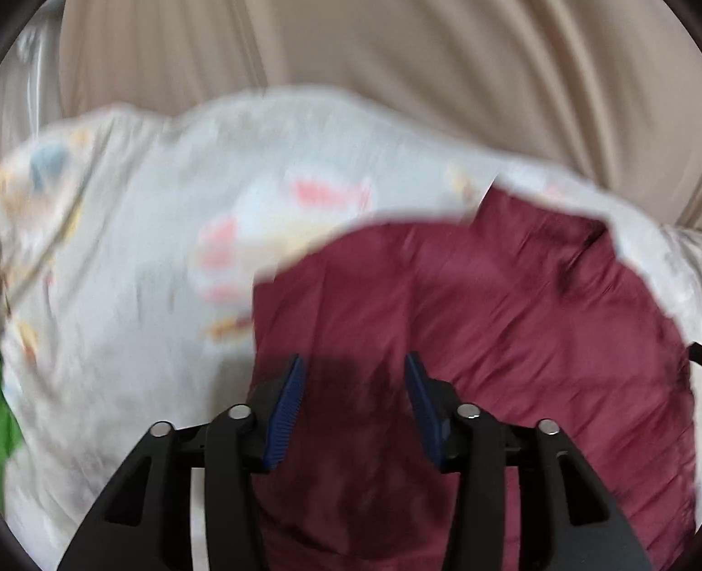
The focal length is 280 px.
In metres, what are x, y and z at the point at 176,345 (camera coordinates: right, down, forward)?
(-0.145, 0.049, 0.198)

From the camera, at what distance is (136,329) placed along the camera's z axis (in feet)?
0.656

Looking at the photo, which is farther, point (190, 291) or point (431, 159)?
point (431, 159)

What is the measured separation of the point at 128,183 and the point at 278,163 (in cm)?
23.2

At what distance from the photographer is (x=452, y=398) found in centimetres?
7.7

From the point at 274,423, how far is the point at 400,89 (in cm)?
43.7

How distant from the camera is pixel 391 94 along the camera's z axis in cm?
35.0

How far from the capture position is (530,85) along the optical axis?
266mm

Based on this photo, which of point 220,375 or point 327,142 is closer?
point 220,375

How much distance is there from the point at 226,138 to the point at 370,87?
222mm

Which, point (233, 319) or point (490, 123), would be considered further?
point (490, 123)

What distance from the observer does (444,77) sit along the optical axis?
30.3 cm

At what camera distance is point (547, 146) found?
1.142 feet

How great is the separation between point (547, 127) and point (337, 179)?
0.358 meters

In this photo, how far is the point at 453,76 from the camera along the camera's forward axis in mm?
298

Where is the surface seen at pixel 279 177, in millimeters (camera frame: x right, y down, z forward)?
(-82, -125, 301)

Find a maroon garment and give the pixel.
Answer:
[467,330]

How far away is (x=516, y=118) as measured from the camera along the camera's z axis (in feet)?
1.065
